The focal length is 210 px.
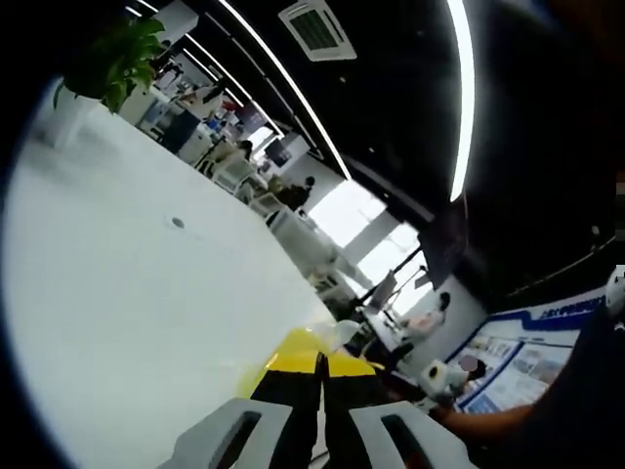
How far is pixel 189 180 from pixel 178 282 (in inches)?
23.10

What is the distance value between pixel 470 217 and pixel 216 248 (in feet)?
11.79

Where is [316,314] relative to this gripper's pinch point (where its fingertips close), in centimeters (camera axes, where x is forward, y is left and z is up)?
(65.7, 2.3, -17.8)

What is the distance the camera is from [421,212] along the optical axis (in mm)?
3820

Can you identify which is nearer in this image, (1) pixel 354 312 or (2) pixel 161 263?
(2) pixel 161 263

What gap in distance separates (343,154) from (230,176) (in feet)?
10.67

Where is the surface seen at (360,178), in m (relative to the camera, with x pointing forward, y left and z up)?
(5.284, -1.016, 2.081)

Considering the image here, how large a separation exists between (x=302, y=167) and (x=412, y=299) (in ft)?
16.50

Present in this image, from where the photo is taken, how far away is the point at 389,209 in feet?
16.59

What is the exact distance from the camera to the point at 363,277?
4676 mm

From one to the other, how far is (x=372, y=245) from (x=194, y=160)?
418.8 cm

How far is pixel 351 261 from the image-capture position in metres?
5.01

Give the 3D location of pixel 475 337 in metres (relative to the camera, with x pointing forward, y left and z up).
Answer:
(3.055, -3.020, -1.640)

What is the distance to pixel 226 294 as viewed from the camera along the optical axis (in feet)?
1.34

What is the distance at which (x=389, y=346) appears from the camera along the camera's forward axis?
87.5 cm

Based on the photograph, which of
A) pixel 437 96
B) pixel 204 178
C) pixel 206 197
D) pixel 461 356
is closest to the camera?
pixel 206 197

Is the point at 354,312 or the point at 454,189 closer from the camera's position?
the point at 354,312

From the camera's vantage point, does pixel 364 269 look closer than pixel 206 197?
No

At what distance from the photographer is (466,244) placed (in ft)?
3.52

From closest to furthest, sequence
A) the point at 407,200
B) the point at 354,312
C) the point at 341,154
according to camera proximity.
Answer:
the point at 354,312, the point at 407,200, the point at 341,154

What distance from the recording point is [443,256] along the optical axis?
1001 mm

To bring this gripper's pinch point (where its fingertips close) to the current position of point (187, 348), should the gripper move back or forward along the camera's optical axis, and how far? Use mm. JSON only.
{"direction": "forward", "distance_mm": 102}

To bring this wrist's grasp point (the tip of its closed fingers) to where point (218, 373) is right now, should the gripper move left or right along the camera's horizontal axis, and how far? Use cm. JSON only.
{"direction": "left", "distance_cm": 15.1}

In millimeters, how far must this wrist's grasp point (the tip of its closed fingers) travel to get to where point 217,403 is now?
210

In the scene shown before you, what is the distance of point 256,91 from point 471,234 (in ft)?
21.43

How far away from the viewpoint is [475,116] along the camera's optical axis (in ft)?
3.40

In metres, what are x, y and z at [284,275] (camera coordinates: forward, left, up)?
(0.832, 0.158, -0.081)
